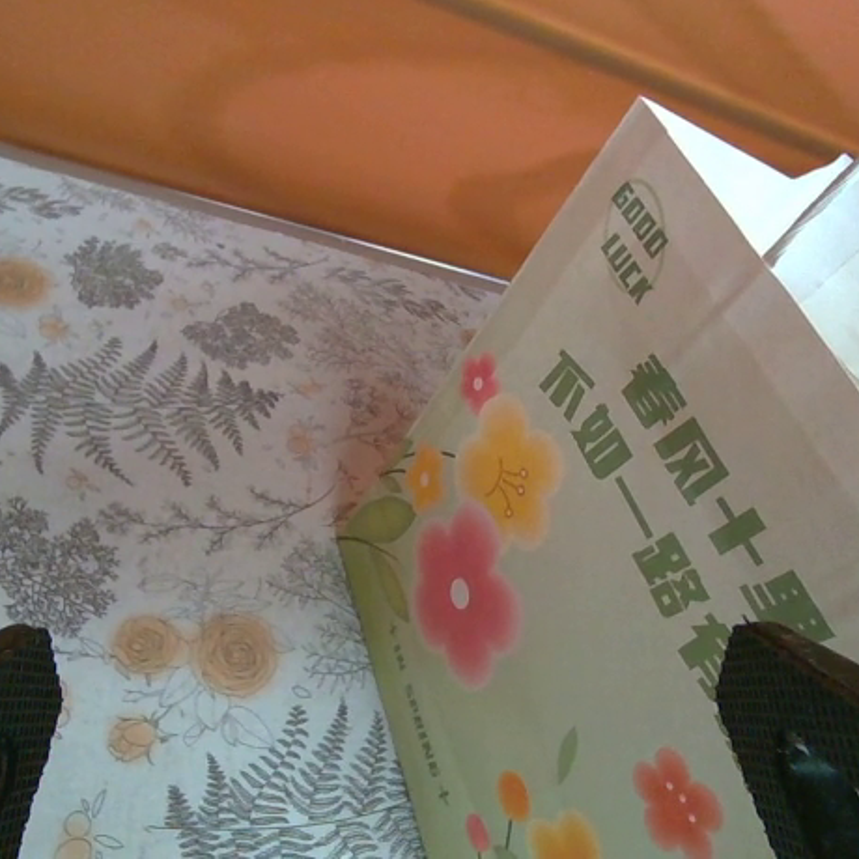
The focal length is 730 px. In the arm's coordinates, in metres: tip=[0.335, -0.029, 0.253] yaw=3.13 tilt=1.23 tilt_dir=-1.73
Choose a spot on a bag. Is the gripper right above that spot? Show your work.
Bag: at (688, 439)
Spot straight below the gripper: below the picture
Offset right in the picture ≈ 0.096 m
Offset up in the picture ≈ 0.085 m
Picture right, in the arm's axes = (cos(yaw), sin(yaw)) = (cos(3.13), sin(3.13)) = (-1.000, 0.012)
Picture up, in the arm's axes = (-sin(yaw), cos(yaw)) = (-0.012, -1.000)
Move = offset right × picture right + offset up × picture up = 0.096 × (-1.000, 0.012) + 0.085 × (-0.012, -1.000) = (-0.097, -0.084) m
Target = tip + move = (0.335, -0.029) + (-0.097, -0.084) = (0.238, -0.113) m
Length of the move = √((-0.097)² + (-0.084)²) = 0.128 m
Lined up (within 0.02 m)? 0.128 ≥ 0.02, so no
